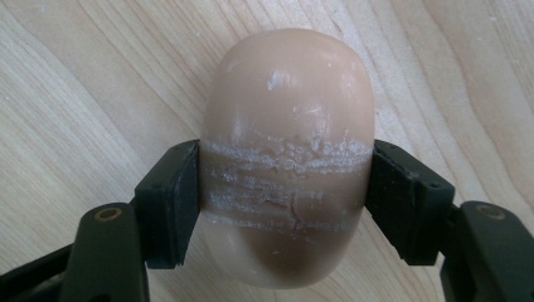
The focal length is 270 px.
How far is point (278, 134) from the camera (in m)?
0.069
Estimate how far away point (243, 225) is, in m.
0.077
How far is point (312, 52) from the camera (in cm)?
7.1
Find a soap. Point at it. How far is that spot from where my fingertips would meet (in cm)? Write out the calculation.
Where the fingertips would meet: pixel (288, 166), depth ≈ 11.2 cm
Soap: pixel (287, 135), depth ≈ 6.9 cm
Ahead = object depth - fingertip depth = 6.9 - 11.2 = -4.3 cm
Right of the fingertips ≈ -0.4 cm
Down from the fingertips ≈ -1.0 cm
Straight-line distance = √(ahead² + right² + down²) = √((-4.3)² + (-0.4)² + (-1.0)²) = 4.4 cm
